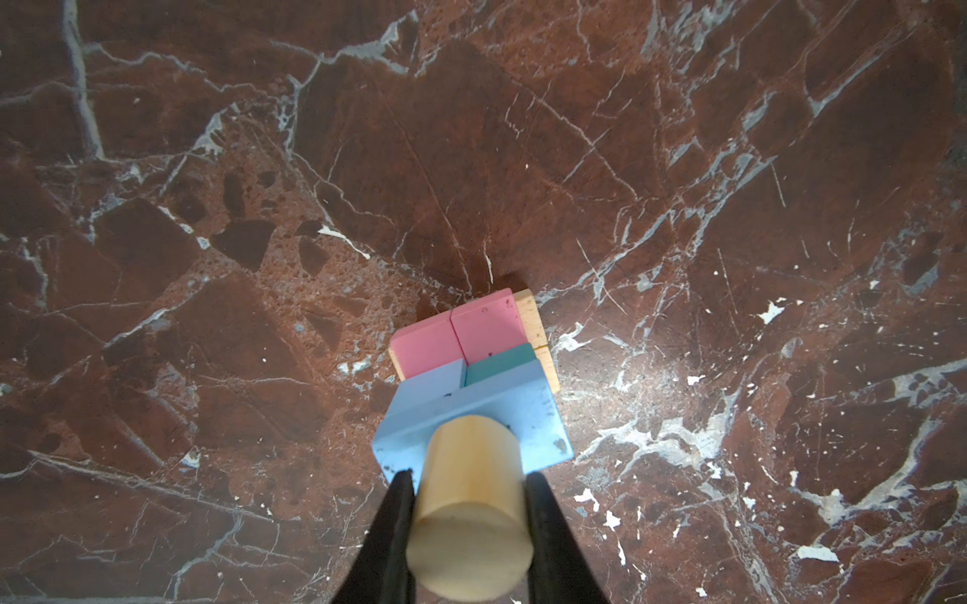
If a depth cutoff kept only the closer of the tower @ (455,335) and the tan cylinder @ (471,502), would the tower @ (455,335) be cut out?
Yes.
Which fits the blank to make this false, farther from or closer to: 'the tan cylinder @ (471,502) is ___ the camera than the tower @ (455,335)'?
Farther from.
